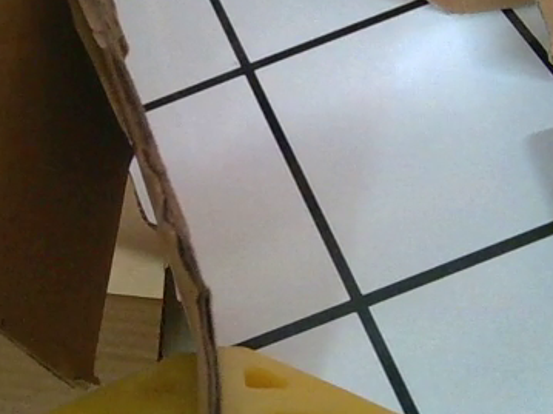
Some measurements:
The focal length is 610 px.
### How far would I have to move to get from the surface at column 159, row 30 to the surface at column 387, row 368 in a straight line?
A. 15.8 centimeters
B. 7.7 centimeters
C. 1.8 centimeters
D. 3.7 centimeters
A.

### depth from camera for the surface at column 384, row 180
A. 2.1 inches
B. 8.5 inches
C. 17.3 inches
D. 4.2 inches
B.

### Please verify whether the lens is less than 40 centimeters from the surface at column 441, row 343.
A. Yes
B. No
A.

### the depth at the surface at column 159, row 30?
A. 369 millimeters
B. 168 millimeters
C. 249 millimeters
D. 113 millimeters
C.

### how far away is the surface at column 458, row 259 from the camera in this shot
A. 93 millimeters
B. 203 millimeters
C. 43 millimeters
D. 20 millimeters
B.

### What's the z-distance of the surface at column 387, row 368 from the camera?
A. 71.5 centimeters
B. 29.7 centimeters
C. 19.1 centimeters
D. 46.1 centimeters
C.

